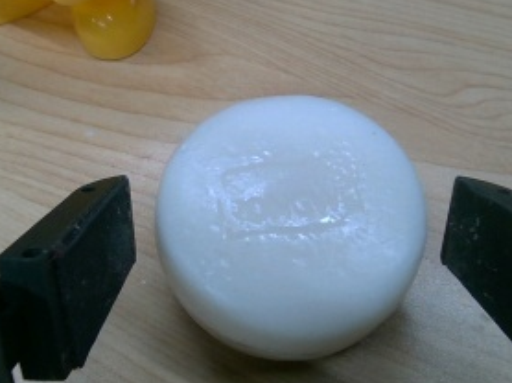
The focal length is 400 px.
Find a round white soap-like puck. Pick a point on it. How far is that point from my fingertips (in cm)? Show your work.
Where the fingertips would meet: at (287, 207), depth ≈ 11.2 cm
Round white soap-like puck: at (291, 221), depth ≈ 8.8 cm
Ahead = object depth − fingertip depth = 8.8 − 11.2 = -2.4 cm
Right of the fingertips ≈ -0.1 cm
Down from the fingertips ≈ 0.2 cm
Total distance = √(ahead² + right² + down²) = √((-2.4)² + (-0.1)² + 0.2²) = 2.4 cm
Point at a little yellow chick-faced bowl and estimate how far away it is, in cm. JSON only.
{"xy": [105, 11], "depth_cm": 14.9}
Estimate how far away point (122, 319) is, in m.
0.113
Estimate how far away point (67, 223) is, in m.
0.071
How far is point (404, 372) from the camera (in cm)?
10.7
